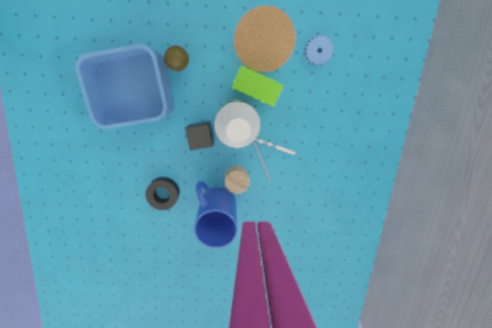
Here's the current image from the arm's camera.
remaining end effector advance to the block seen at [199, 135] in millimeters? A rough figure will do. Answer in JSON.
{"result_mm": 260}
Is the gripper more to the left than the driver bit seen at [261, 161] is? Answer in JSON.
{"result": true}
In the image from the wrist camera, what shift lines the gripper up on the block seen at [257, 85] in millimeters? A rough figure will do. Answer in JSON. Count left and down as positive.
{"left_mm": -22, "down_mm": -68}
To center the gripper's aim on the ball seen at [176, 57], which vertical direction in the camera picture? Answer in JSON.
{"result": "up"}
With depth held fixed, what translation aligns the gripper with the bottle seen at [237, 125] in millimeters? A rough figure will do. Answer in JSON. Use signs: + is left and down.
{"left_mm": 9, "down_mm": -21}
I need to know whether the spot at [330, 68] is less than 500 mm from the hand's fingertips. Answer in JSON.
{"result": true}
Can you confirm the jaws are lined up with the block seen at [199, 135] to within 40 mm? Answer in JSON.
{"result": false}
